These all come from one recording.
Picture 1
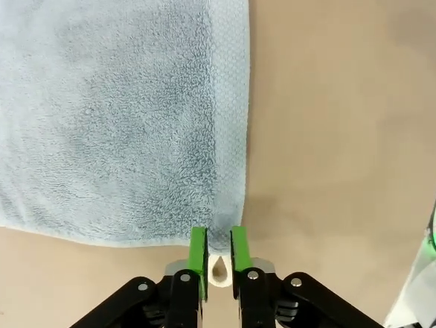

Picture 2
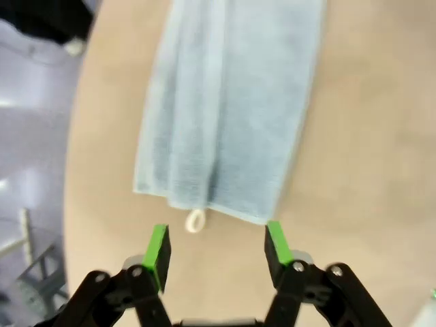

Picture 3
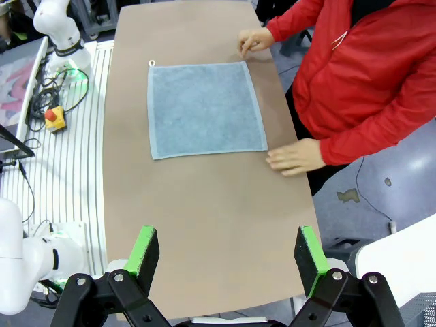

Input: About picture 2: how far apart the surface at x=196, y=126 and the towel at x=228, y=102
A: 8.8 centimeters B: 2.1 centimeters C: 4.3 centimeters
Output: C: 4.3 centimeters
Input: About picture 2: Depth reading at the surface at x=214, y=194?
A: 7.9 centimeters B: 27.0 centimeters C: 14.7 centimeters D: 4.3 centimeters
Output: B: 27.0 centimeters
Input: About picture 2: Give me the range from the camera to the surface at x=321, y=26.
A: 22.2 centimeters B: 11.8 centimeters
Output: A: 22.2 centimeters
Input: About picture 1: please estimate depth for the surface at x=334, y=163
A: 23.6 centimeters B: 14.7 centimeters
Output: B: 14.7 centimeters
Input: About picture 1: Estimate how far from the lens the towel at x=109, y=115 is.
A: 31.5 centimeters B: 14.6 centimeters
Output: B: 14.6 centimeters
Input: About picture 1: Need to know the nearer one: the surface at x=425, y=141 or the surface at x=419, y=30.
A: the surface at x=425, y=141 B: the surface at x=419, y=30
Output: B: the surface at x=419, y=30
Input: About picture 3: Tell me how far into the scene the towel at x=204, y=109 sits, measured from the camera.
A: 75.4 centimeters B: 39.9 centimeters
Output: A: 75.4 centimeters
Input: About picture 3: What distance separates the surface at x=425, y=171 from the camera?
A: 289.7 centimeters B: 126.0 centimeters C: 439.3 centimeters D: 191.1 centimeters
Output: D: 191.1 centimeters
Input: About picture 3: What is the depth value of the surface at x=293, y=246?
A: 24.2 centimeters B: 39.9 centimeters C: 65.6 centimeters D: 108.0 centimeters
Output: C: 65.6 centimeters
